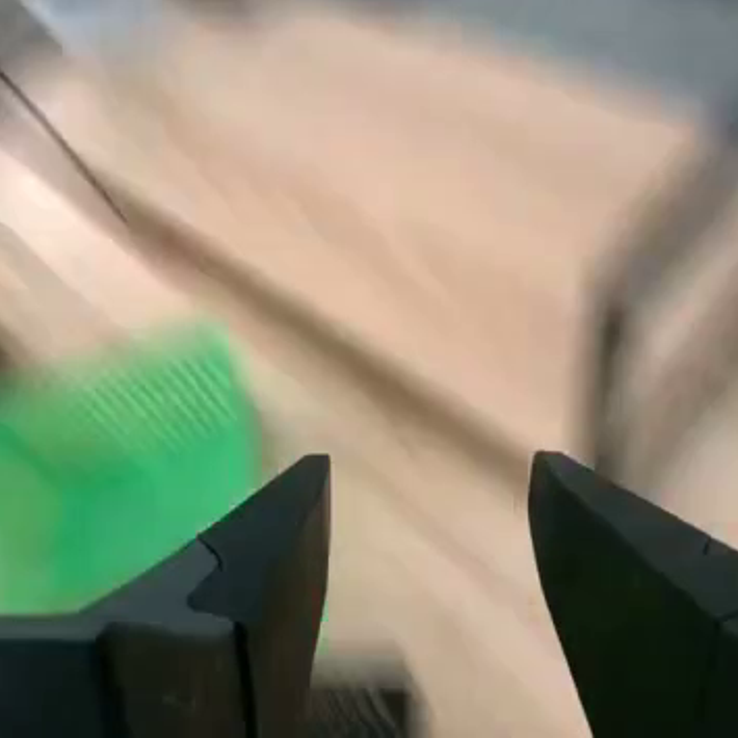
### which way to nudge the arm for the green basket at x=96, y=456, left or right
Confirmed: left.

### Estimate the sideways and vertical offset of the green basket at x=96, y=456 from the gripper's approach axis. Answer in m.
It's 0.155 m to the left and 0.115 m down.

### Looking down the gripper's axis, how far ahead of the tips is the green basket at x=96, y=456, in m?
About 0.224 m along the axis.

